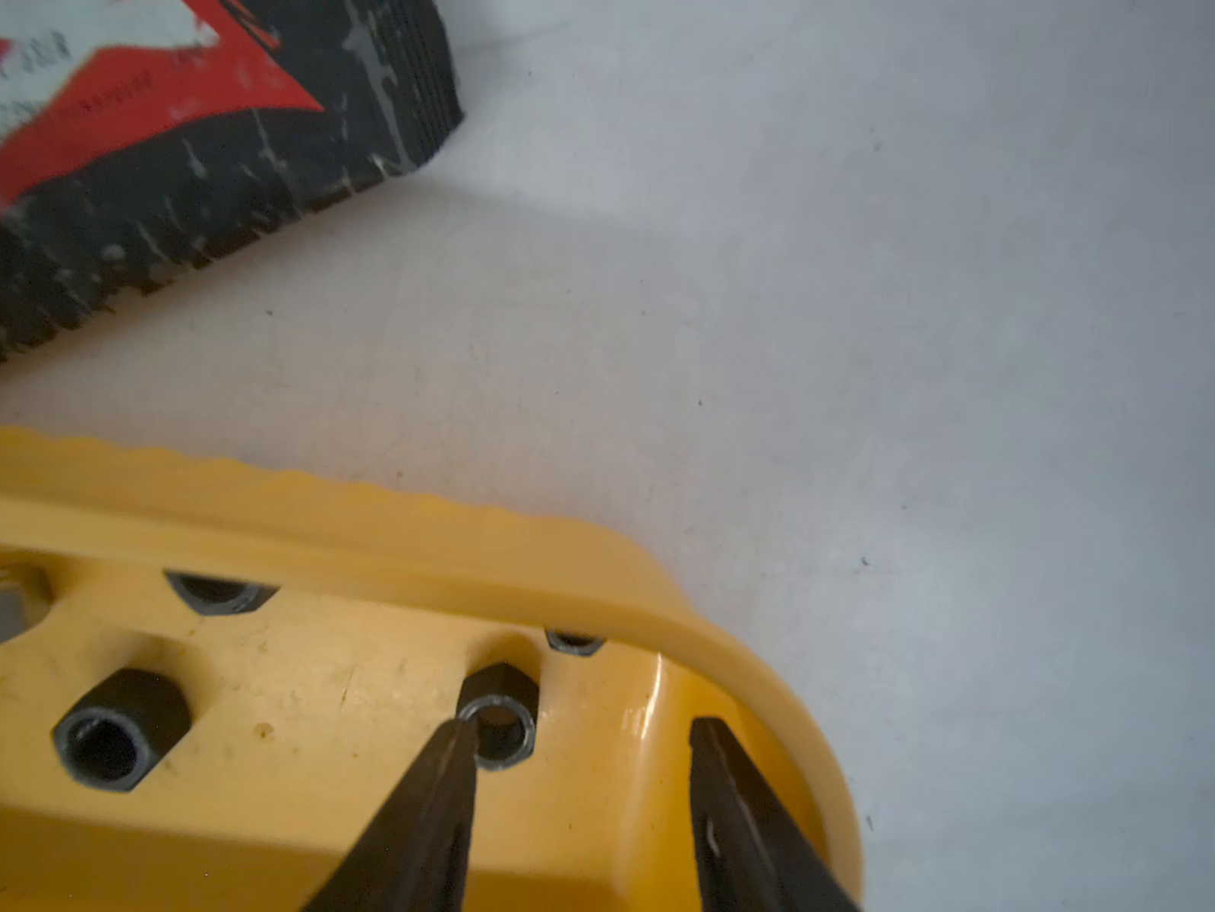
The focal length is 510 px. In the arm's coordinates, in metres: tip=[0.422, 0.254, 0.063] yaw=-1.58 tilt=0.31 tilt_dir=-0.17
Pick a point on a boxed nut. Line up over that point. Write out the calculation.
Boxed nut: at (501, 723)
Where the gripper would land: (580, 647)
Gap right in the image ~ -0.021 m
Gap up in the image ~ -0.020 m
Image right, in the arm's axes = (cos(yaw), sin(yaw)) = (cos(-1.58), sin(-1.58)) = (-0.009, -1.000)
Image up, in the arm's axes = (-sin(yaw), cos(yaw)) = (1.000, -0.009)
Move = gap right * image right + gap up * image up = -0.021 * (-0.009, -1.000) + (-0.020) * (1.000, -0.009) = (-0.020, 0.021) m
Target = tip + move = (0.422, 0.254) + (-0.020, 0.021) = (0.402, 0.275) m
Distance to move = sqrt((-0.020)**2 + 0.021**2) = 0.029 m
Already lined up (within 0.02 m)? 0.029 >= 0.02, so no
